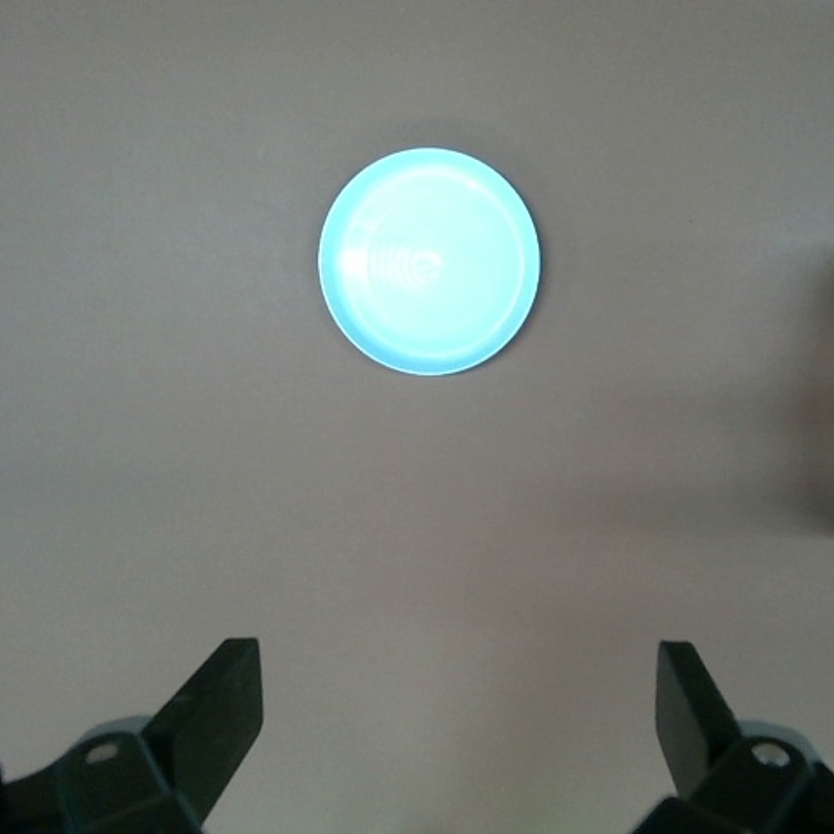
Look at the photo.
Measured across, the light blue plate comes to 185 millimeters.
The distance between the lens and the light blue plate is 572 millimeters.
